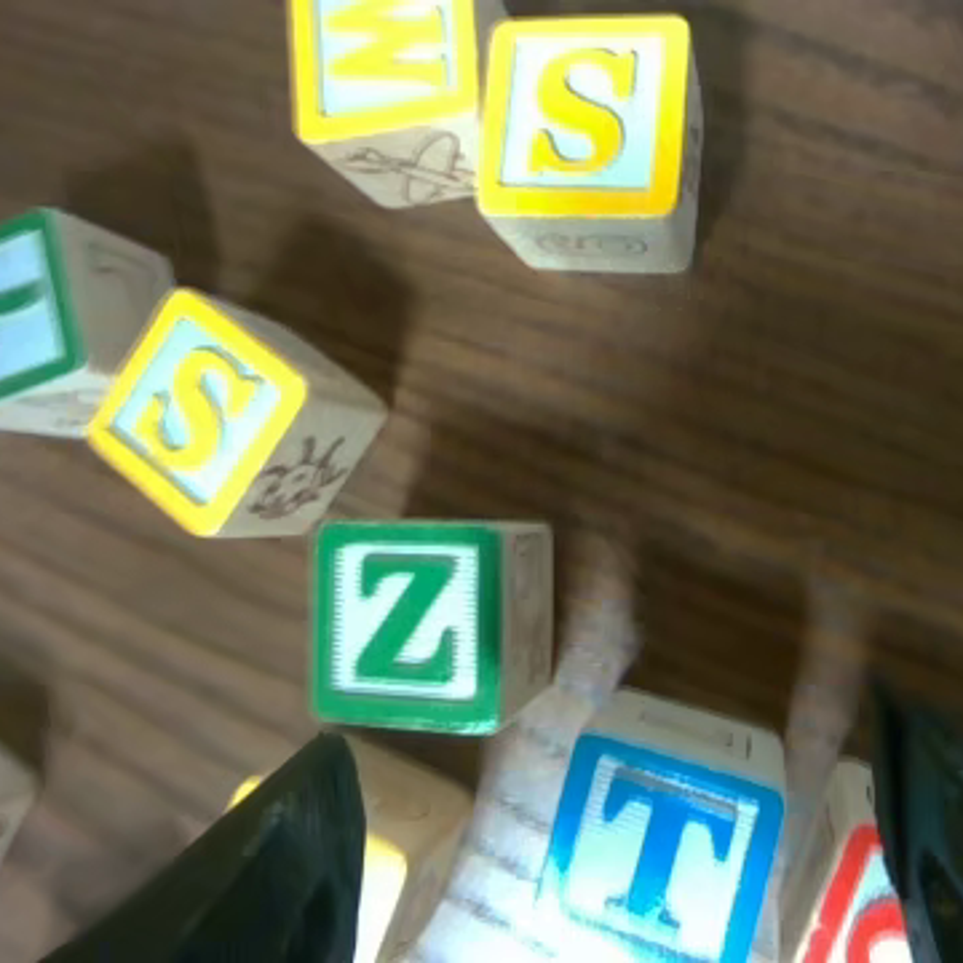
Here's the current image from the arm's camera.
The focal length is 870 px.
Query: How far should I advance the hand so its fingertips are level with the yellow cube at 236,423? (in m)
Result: 0.053 m
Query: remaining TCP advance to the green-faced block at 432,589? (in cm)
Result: 3.6 cm
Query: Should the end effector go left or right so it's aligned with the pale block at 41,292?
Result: left
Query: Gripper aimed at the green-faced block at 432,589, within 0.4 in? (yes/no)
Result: no
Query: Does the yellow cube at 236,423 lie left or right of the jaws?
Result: left
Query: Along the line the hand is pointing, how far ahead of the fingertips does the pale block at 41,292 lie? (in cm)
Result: 6.9 cm
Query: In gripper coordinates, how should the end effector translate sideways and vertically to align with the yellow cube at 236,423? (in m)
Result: left: 0.055 m, up: 0.023 m
